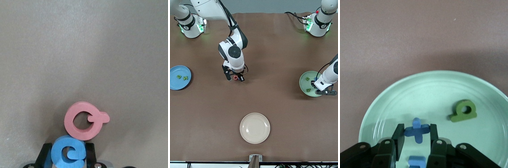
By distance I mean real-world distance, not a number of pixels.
The spot at pixel (121, 21) from the spot at pixel (2, 53), distance? -> About 0.108 meters
Find the depth of the spot at pixel (75, 5). -> About 0.151 meters
The spot at pixel (115, 139) and the spot at pixel (160, 30): distance? -> About 0.105 meters
